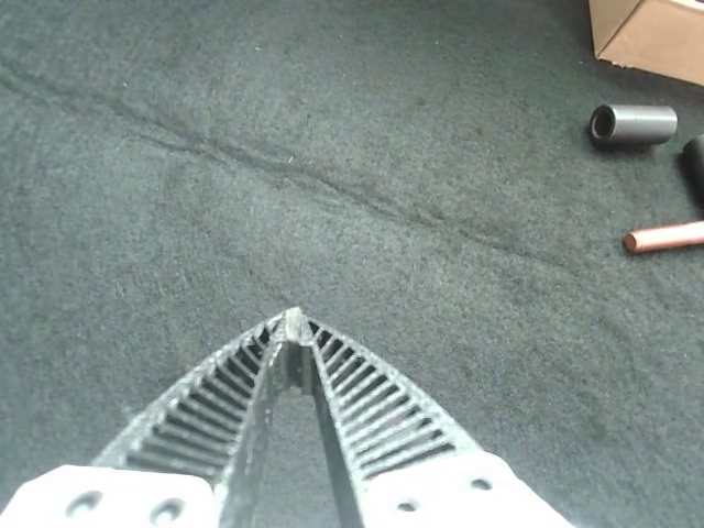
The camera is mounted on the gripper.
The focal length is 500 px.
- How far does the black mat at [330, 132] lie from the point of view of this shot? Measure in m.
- It's roughly 0.199 m from the lens.
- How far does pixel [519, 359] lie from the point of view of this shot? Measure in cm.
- Roughly 17.8 cm.
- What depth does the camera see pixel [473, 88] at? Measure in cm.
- Maybe 22.3 cm.
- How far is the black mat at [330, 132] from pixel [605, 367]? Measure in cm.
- Around 13.6 cm, point to point.
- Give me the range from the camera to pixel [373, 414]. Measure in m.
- The depth is 0.094 m.
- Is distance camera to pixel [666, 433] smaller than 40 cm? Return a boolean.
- true
